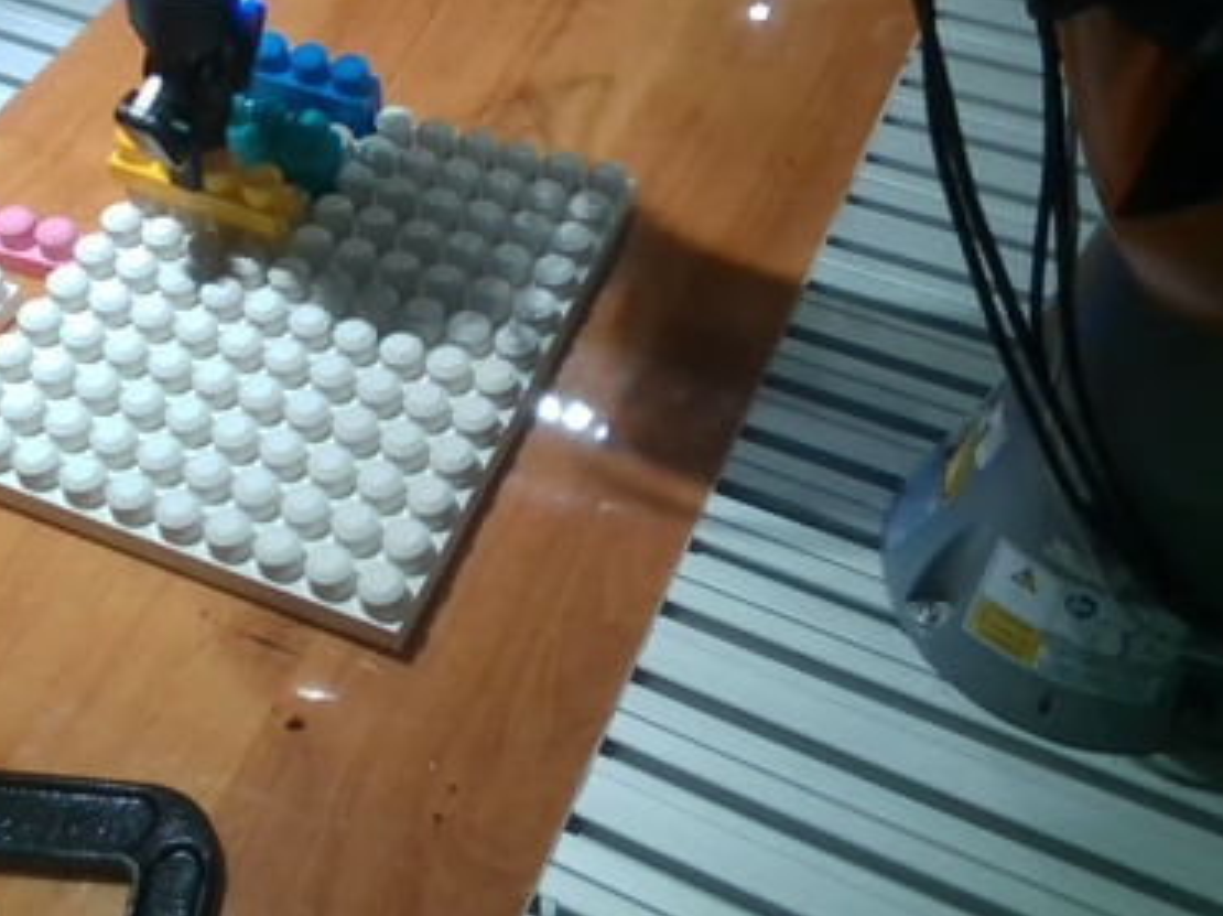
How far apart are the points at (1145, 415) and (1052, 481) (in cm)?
5.1
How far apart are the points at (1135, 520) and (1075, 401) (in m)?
0.06
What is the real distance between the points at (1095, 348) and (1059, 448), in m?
0.05
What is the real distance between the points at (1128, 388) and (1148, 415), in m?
0.01
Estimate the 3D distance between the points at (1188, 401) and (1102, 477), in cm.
4.8
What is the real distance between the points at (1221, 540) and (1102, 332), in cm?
10.2
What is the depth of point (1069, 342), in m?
0.69
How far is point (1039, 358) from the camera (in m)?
0.69
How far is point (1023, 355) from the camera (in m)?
0.70
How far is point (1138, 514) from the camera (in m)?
0.66
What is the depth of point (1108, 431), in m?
0.67
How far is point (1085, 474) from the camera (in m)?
0.67
